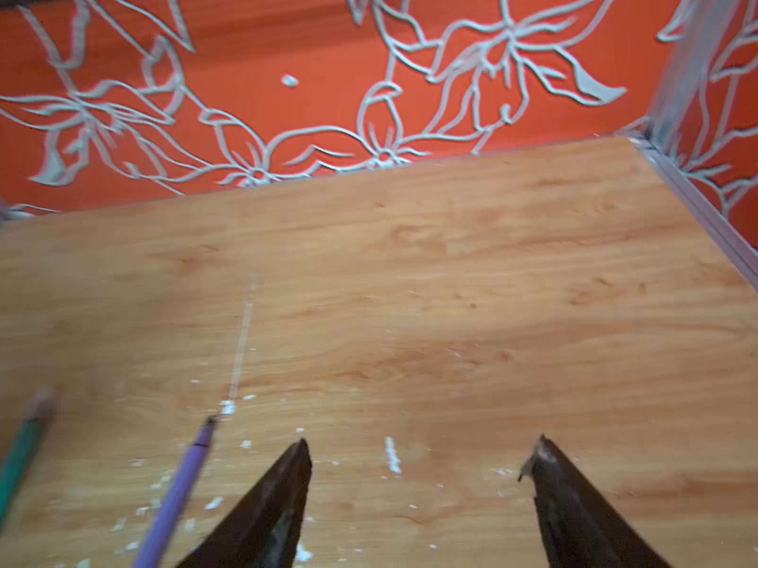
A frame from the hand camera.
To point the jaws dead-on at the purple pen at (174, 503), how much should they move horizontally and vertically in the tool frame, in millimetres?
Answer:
Left 201mm; down 189mm
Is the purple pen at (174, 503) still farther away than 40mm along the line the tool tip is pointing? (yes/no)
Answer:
Yes
